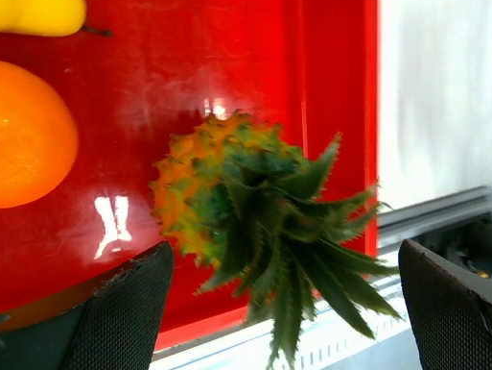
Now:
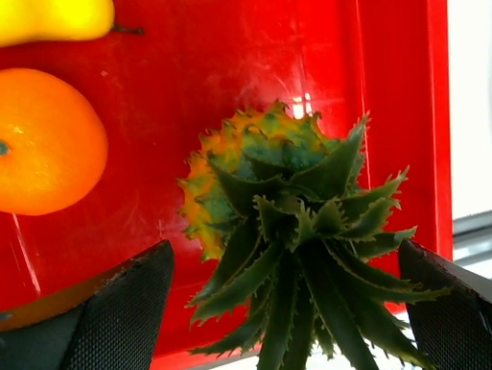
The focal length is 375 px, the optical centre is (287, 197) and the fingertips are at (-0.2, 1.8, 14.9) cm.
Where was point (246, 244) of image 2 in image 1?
[239, 241]
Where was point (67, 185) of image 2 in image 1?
[44, 177]
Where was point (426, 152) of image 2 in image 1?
[358, 159]
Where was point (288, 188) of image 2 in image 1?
[267, 190]
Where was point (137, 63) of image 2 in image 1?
[103, 64]
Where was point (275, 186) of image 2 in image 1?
[259, 189]
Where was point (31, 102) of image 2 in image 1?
[15, 96]
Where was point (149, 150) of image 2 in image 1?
[111, 147]
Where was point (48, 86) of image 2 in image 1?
[29, 81]
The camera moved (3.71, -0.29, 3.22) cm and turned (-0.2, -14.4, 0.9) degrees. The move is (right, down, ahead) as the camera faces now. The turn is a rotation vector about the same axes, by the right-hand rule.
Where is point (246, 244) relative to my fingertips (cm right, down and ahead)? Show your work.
Match in image 1: (239, 241)
Lens distortion: small
With the camera's turn undone = (239, 241) rotated by (0.2, 14.4, -0.9) degrees = (334, 240)
Shift in x = 334 - 246 = 88 px
Pixels from centre = 334 - 287 = 47 px
Depth = (focal length × move right - pixels from centre × move ahead) / shift = (375 × 3.71 - 47 × 3.22) / 88 = (1391.25 - 151.34) / 88 = 1239.91 / 88 = 14.1 cm
Right of the camera = (x - centre x) × depth / focal length = (246 - 287) × 14.1 / 375 = -1.5 cm
Down from the camera = (y - centre y) × depth / focal length = (244 - 197) × 14.1 / 375 = 1.8 cm
From the fingertips = (right, down, depth) - fingertips = (-1.5, 1.8, 14.1) - (-0.2, 1.8, 14.9) = (-1.3, 0.0, -0.8) cm
Is that point where the fingertips would close? yes
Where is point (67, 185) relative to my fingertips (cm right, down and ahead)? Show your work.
Match in image 1: (44, 177)
Lens distortion: small
With the camera's turn undone = (44, 177) rotated by (0.2, 14.4, -0.9) degrees = (161, 181)
Shift in x = 161 - 67 = 94 px
Pixels from centre = 161 - 287 = -126 px
Depth = (focal length × move right - pixels from centre × move ahead) / shift = (375 × 3.71 - (-126) × 3.22) / 94 = (1391.25 - (-405.72)) / 94 = 1796.97 / 94 = 19.1 cm
Right of the camera = (x - centre x) × depth / focal length = (67 - 287) × 19.1 / 375 = -11.2 cm
Down from the camera = (y - centre y) × depth / focal length = (185 - 197) × 19.1 / 375 = -0.6 cm
From the fingertips = (right, down, depth) - fingertips = (-11.2, -0.6, 19.1) - (-0.2, 1.8, 14.9) = (-11.0, -2.4, 4.2) cm
Is that point where the fingertips would close? no
